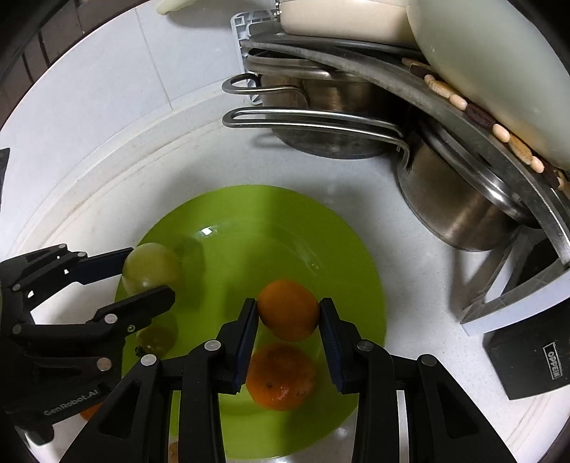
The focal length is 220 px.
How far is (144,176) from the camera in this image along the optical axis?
10.03 inches

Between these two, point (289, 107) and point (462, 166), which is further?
point (289, 107)

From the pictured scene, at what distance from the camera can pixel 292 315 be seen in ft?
0.342

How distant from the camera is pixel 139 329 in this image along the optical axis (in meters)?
0.092

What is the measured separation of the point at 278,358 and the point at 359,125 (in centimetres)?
18.7

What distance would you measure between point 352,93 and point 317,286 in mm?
166

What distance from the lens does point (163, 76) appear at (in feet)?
0.679

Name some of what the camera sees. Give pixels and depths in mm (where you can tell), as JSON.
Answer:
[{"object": "orange", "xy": [288, 309], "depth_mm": 106}, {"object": "lime-green plate", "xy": [270, 221], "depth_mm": 184}, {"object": "small green fruit", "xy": [156, 336], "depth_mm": 127}, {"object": "dark box", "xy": [527, 352]}]

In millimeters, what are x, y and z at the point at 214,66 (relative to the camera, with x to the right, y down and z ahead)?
(-111, -267, 235)

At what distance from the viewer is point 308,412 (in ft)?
0.354

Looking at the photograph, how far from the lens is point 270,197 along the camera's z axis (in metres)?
0.186

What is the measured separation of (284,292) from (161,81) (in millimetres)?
335

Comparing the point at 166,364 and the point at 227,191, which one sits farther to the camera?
the point at 227,191

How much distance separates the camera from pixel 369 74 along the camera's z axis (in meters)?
0.095

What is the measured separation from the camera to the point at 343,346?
3.08 inches

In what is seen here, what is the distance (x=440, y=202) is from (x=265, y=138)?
0.219 metres

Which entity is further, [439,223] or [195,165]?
[195,165]

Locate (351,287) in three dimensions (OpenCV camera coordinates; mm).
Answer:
(44, 30, 146)
